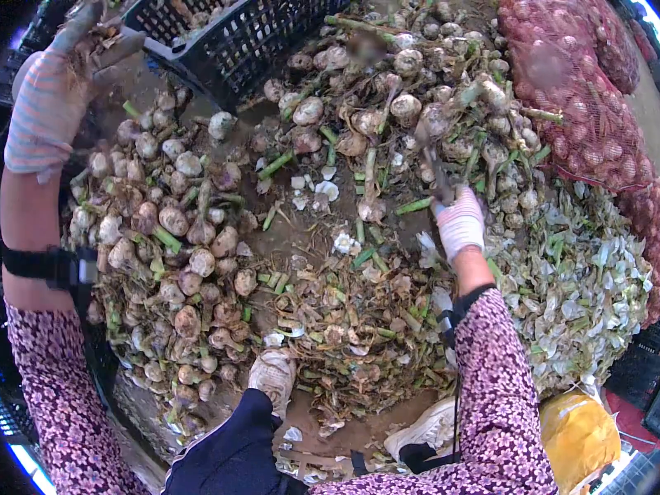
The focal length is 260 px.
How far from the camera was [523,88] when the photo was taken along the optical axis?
0.34 metres

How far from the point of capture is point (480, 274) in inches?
12.54

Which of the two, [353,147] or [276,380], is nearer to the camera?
[353,147]

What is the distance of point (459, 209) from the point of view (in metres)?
0.37

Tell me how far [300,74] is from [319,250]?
0.36m

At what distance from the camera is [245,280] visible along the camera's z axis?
0.43 meters

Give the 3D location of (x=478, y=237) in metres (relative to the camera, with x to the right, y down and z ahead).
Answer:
(0.237, -0.016, 0.357)

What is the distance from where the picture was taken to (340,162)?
0.46 m

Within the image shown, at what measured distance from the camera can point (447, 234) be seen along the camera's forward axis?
36.8cm

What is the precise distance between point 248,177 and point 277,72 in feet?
0.75

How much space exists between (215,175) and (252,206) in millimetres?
93

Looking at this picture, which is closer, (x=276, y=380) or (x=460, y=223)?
(x=460, y=223)

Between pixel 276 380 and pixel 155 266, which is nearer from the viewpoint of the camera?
pixel 155 266

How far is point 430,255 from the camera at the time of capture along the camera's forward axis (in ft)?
1.57

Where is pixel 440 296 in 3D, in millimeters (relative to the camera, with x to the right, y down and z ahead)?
(212, 96, 455)

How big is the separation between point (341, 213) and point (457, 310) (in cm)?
27.1

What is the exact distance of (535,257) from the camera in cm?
44.2

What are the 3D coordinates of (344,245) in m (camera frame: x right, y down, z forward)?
(0.026, -0.005, 0.470)

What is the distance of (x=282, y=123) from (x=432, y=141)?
0.27 metres

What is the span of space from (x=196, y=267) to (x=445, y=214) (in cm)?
41.7

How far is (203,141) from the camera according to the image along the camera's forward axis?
448 mm
